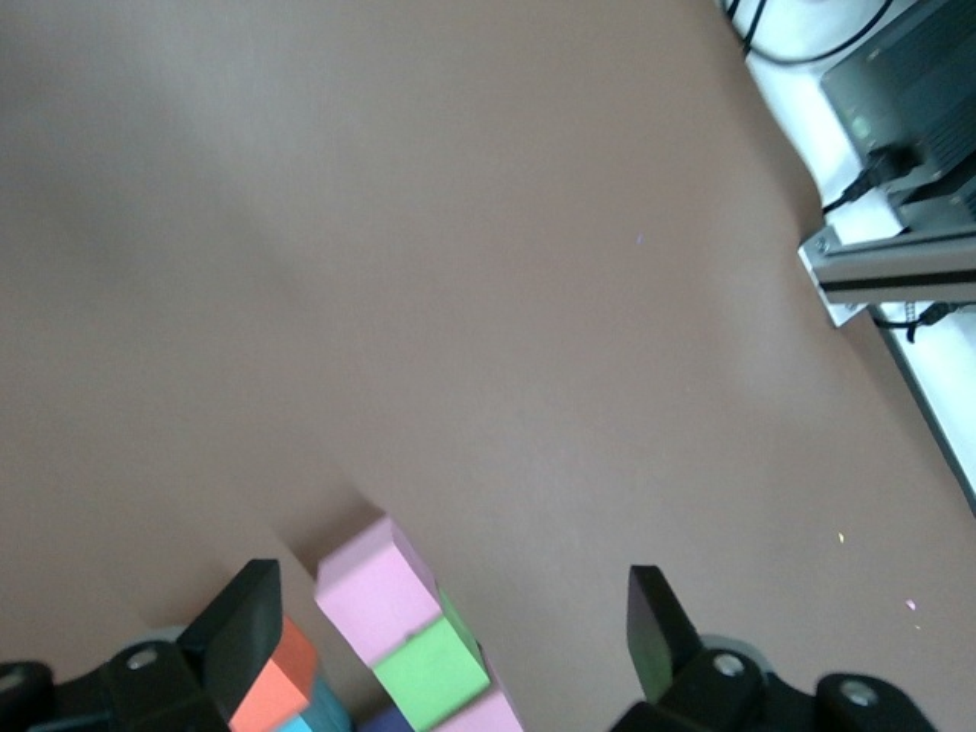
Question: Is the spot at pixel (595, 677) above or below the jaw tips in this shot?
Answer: In the shot, the spot at pixel (595, 677) is below the jaw tips.

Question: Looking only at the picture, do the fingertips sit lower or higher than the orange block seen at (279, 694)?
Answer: In the picture, the fingertips appear higher than the orange block seen at (279, 694).

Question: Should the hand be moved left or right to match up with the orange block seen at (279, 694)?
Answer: Should be left.

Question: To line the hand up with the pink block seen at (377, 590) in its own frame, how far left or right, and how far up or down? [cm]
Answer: It's 6.5cm to the left and 9.9cm down in the gripper's frame.

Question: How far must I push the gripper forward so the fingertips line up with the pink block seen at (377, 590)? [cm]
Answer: Approx. 21.1cm.

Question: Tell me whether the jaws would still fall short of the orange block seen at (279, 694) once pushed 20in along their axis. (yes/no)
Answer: No

